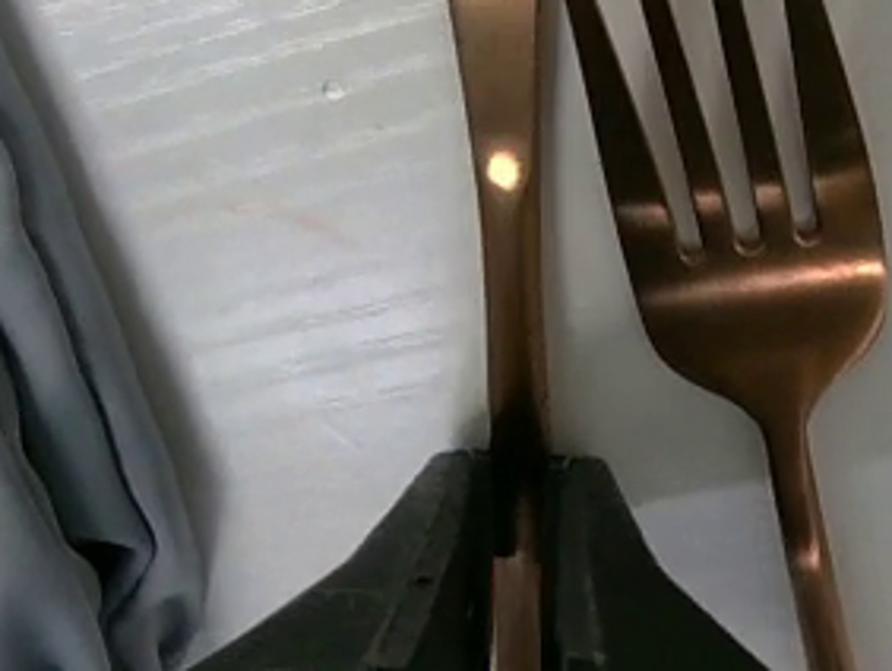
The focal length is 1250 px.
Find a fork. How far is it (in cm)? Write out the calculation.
Position in the image: (763, 311)
Opposite edges: (645, 320), (888, 262)
Size in the image = √((888 - 645)² + (320 - 262)²) = 250 px
Real size ≈ 2.6 cm
Distance = focal length × real size / size in the image = 1250 × 2.6 / 250 = 13.0 cm
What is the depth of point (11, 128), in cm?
13.0
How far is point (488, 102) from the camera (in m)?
0.124
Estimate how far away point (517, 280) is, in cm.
13.4
